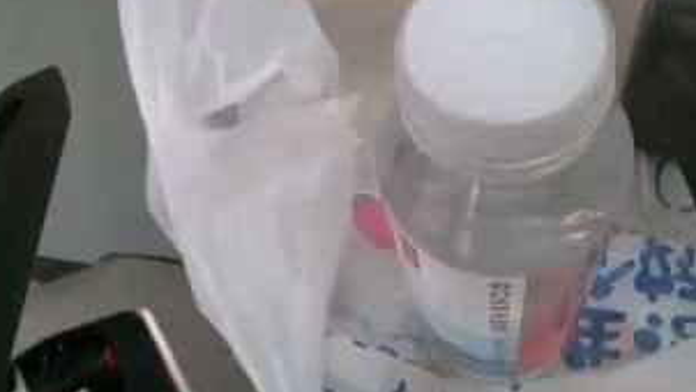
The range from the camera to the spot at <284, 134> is 26.4 cm.
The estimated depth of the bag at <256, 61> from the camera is 27.2 cm.
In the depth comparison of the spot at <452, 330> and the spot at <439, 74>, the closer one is the spot at <439, 74>.
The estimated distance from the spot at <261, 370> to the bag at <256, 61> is 10.9 cm.
